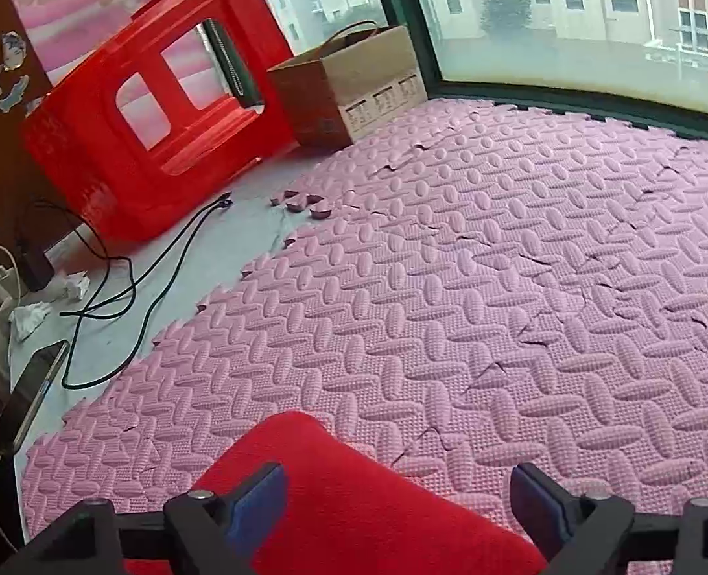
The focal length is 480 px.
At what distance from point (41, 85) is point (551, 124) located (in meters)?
0.972

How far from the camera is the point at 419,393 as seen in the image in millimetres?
277

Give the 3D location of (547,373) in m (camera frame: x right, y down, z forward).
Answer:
(0.109, 0.047, 0.254)

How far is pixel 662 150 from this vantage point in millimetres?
405

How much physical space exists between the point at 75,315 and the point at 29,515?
0.330 meters

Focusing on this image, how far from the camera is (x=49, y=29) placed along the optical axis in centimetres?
81.6

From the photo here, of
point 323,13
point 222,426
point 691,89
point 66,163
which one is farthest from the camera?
point 323,13

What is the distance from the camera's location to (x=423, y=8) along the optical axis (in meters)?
0.670

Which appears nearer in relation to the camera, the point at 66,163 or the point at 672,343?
the point at 672,343

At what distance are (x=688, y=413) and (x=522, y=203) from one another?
0.797 feet

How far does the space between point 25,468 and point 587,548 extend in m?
0.471

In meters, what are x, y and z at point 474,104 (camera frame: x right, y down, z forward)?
(0.167, -0.269, 0.647)

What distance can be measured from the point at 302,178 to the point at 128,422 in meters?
0.383

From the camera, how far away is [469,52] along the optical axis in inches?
26.30

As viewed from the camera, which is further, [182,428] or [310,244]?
[310,244]

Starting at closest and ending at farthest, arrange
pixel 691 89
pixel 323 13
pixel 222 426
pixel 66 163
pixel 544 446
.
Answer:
pixel 544 446 → pixel 222 426 → pixel 691 89 → pixel 66 163 → pixel 323 13

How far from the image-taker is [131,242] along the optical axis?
0.701 m

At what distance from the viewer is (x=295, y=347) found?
0.350 m

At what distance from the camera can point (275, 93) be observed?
2.382 ft

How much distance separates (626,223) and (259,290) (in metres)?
0.319

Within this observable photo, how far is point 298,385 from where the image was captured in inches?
12.46

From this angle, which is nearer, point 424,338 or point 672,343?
point 672,343

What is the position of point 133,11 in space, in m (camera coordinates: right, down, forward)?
(-0.540, -0.683, 0.940)
